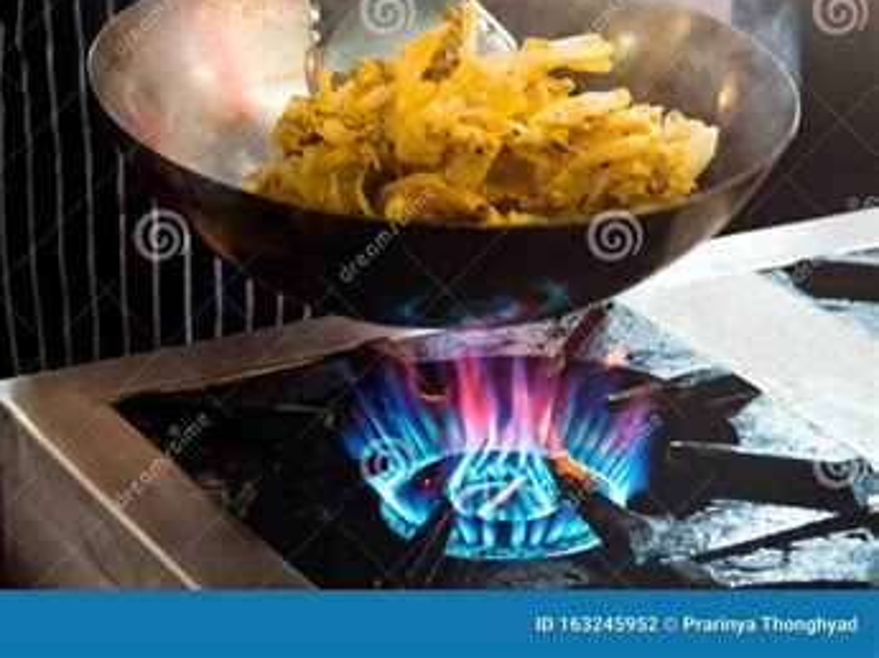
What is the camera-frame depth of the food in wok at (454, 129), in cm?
149.0
